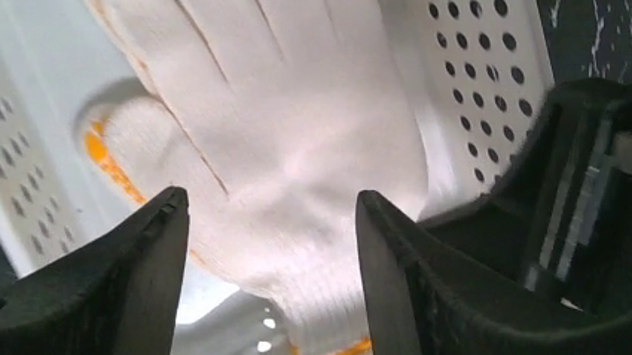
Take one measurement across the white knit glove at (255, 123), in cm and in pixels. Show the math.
Real size ≈ 14.5 cm
Opposite edges: (102, 167), (400, 83)
Apparent size = √((400 − 102)² + (167 − 83)²) = 310 px
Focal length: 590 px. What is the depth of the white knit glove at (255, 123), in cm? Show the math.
Distance from the camera = focal length × real size / apparent size = 590 × 14.5 / 310 = 27.6 cm
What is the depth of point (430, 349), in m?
0.078
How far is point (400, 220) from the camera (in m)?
0.118
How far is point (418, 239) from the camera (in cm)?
10.6
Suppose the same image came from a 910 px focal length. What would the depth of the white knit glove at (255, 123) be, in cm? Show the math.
Distance from the camera = focal length × real size / apparent size = 910 × 14.5 / 310 = 42.6 cm
